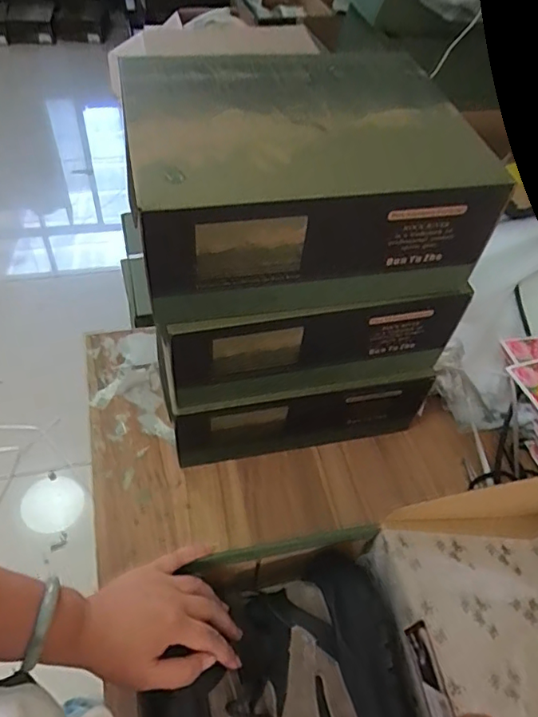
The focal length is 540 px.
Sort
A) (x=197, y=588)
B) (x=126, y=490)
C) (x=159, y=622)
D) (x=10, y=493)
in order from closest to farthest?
(x=159, y=622), (x=197, y=588), (x=126, y=490), (x=10, y=493)

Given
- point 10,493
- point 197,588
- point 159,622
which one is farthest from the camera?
point 10,493

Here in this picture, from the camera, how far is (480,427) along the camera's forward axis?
77.0 centimetres

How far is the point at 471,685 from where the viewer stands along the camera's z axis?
45.6 cm

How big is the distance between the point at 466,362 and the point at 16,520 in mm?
1243

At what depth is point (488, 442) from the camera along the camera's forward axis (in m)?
0.76

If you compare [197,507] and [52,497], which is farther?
[52,497]

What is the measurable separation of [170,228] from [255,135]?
0.448 feet

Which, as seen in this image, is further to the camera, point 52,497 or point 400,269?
point 52,497

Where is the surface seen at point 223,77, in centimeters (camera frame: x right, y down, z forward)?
(-4.7, -28.6, 54.5)

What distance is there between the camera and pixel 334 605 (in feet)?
1.67

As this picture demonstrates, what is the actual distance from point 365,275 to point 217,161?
0.561ft

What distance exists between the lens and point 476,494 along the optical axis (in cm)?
55.1

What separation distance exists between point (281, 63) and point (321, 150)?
0.521ft

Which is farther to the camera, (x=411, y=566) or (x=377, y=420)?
(x=377, y=420)

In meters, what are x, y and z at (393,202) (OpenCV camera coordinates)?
(0.106, -0.132, 0.455)

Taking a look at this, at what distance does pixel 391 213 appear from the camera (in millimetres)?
462

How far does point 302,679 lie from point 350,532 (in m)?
0.14

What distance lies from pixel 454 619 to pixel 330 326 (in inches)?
11.82

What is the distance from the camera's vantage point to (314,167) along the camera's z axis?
1.568 ft

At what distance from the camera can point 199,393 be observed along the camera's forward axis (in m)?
0.59

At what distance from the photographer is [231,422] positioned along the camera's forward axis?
0.64 metres

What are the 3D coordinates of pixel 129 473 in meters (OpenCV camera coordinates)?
(-0.179, 0.147, 0.691)
